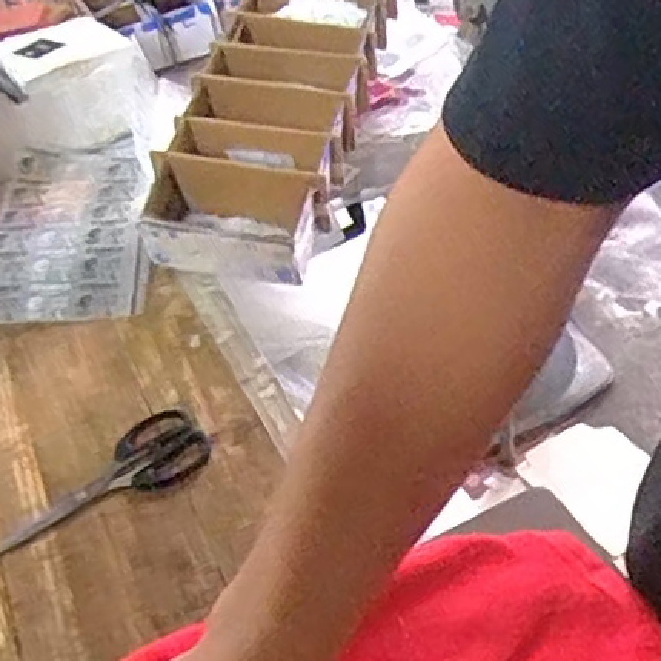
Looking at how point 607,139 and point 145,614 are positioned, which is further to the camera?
point 145,614

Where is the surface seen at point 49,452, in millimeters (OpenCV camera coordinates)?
(-227, 98, 730)

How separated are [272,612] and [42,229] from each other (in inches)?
27.27

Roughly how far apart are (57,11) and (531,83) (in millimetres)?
1000

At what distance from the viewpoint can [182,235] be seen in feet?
2.71

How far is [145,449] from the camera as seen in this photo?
710 mm

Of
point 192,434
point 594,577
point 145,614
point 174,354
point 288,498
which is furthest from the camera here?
point 174,354

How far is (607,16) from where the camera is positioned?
280 millimetres

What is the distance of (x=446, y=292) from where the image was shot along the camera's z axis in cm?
33.0

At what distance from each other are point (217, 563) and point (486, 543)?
0.25 metres

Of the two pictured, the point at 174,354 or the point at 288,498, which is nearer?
the point at 288,498

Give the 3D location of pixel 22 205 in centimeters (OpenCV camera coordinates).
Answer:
(-33.0, -13.6, 95.1)

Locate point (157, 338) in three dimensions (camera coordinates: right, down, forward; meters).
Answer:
(-0.159, 0.006, 0.820)

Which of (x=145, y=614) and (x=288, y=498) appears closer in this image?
(x=288, y=498)

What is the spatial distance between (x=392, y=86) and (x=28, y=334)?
54.1 centimetres

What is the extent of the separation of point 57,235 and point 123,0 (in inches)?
18.41

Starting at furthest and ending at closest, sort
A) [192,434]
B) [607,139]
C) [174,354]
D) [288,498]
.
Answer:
[174,354]
[192,434]
[288,498]
[607,139]

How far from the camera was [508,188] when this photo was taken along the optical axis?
1.052 feet

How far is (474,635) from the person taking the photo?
1.343ft

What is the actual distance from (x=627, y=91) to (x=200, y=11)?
1.05 m

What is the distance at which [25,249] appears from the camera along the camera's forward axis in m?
0.90

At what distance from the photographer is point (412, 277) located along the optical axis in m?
0.33

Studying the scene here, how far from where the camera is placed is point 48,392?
0.79 m
